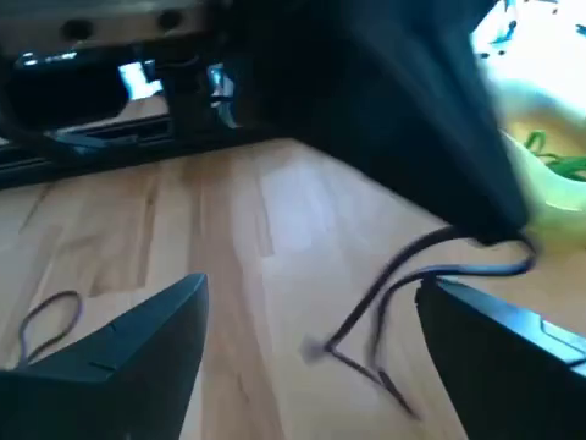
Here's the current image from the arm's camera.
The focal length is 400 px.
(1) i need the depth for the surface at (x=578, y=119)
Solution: 364 millimetres
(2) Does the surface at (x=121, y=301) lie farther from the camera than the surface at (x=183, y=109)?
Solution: no
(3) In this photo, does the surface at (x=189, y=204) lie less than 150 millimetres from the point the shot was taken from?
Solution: no
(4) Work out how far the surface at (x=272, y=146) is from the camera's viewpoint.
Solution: 430 millimetres
